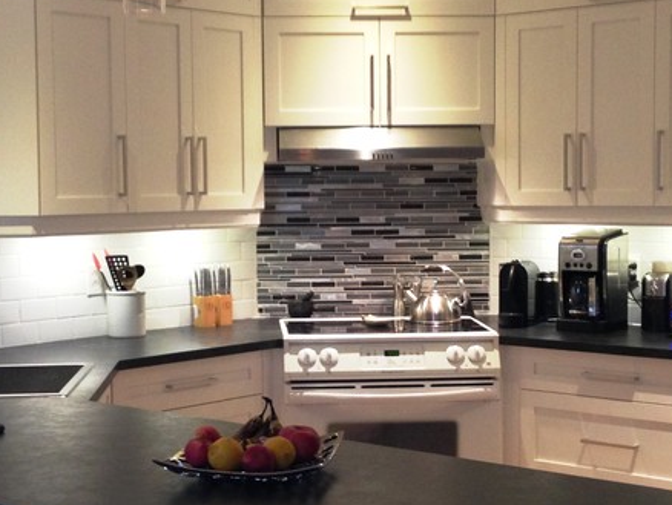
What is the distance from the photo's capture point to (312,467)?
2.39m

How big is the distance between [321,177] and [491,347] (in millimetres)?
1153

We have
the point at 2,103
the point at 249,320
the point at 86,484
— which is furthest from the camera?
the point at 249,320

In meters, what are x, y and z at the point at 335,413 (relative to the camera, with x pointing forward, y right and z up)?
(4.67, 0.00, -0.60)

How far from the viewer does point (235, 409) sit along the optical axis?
4.74 m

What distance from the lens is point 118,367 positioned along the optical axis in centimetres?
428

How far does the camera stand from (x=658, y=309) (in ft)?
15.9

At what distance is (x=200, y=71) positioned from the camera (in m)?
4.79

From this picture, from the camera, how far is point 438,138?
5.04m

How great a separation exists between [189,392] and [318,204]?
1.23m

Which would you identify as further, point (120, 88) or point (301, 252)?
point (301, 252)

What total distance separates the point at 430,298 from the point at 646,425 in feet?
3.39

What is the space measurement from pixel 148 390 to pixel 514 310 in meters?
1.59

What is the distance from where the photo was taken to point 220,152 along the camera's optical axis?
4.87 meters

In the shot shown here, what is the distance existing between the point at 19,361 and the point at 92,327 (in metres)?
0.67

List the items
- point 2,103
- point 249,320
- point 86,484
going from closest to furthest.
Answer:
1. point 86,484
2. point 2,103
3. point 249,320

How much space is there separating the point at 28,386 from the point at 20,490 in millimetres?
1742

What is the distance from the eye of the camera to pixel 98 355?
4.39 meters

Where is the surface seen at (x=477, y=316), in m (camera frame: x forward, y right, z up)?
(5.36, 0.60, -0.27)

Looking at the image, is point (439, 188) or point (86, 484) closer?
point (86, 484)

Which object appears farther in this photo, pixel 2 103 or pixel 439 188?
pixel 439 188

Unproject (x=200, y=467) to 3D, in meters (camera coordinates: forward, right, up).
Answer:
(2.37, -0.26, -0.41)

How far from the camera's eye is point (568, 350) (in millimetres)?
4669
